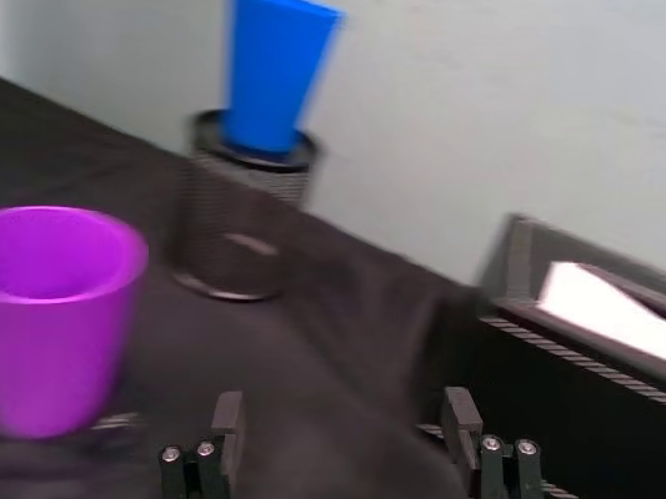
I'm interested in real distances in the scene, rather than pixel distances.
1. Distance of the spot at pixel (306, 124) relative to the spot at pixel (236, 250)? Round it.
Just about 48 cm.
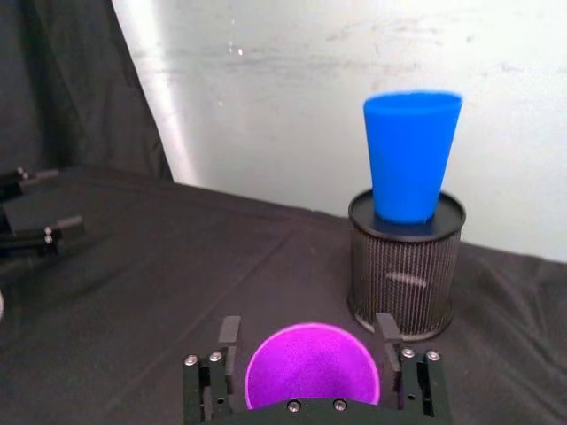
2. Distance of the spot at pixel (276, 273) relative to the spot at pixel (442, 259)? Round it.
Just about 18 cm.
